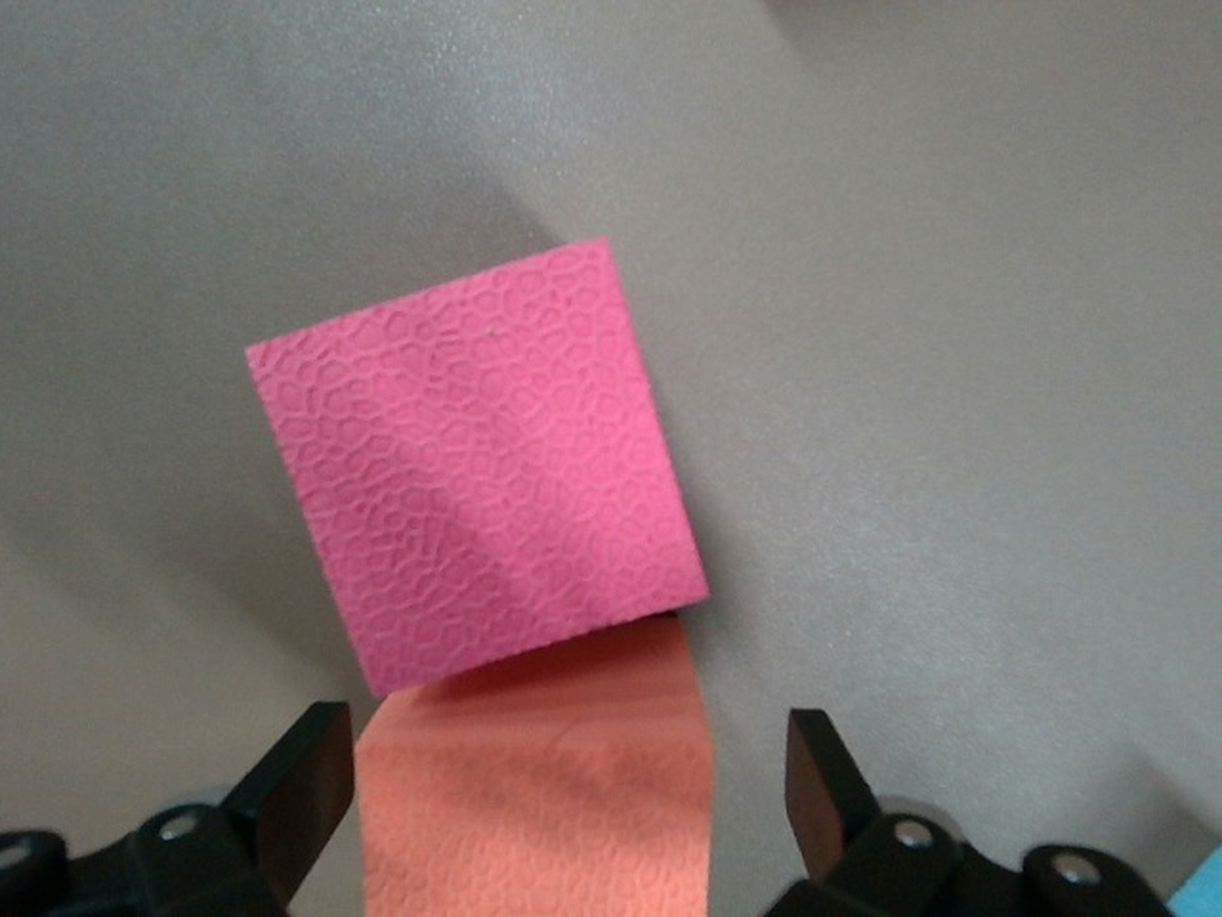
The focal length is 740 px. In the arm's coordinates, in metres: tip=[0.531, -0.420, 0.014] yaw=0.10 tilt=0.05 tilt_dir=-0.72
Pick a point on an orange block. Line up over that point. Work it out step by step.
Orange block: pixel (535, 805)
Where the gripper would land: (570, 746)
Offset right in the image ~ -0.005 m
Offset up in the image ~ 0.012 m (measured parallel to the ground, though from here the point appears below the landing spot)
Image right, in the arm's axes = (cos(yaw), sin(yaw)) = (cos(0.10), sin(0.10)) = (0.995, 0.100)
Image up, in the arm's axes = (-sin(yaw), cos(yaw)) = (-0.100, 0.995)
Move = offset right * image right + offset up * image up = -0.005 * (0.995, 0.100) + 0.012 * (-0.100, 0.995) = (-0.006, 0.011) m
Target = tip + move = (0.531, -0.420) + (-0.006, 0.011) = (0.525, -0.409) m
Length of the move = sqrt((-0.006)**2 + 0.011**2) = 0.013 m
Lined up before moving (within 0.02 m)? 0.013 < 0.02, so yes
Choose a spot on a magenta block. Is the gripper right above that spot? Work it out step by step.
Magenta block: pixel (472, 488)
Where the gripper would land: (570, 746)
Offset right in the image ~ -0.013 m
Offset up in the image ~ 0.064 m
Image right, in the arm's axes = (cos(yaw), sin(yaw)) = (cos(0.10), sin(0.10)) = (0.995, 0.100)
Image up, in the arm's axes = (-sin(yaw), cos(yaw)) = (-0.100, 0.995)
Move = offset right * image right + offset up * image up = -0.013 * (0.995, 0.100) + 0.064 * (-0.100, 0.995) = (-0.019, 0.062) m
Target = tip + move = (0.531, -0.420) + (-0.019, 0.062) = (0.512, -0.358) m
Length of the move = sqrt((-0.019)**2 + 0.062**2) = 0.065 m
Lined up (within 0.02 m)? 0.065 >= 0.02, so no
